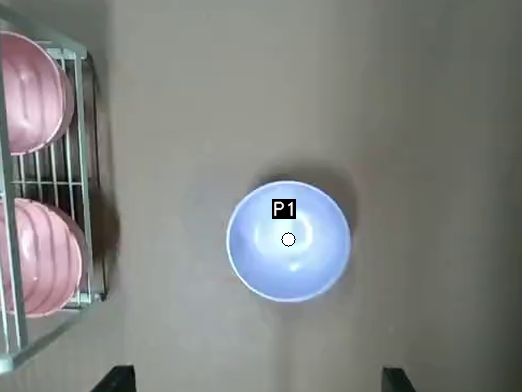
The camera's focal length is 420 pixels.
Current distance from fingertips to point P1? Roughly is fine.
36 cm
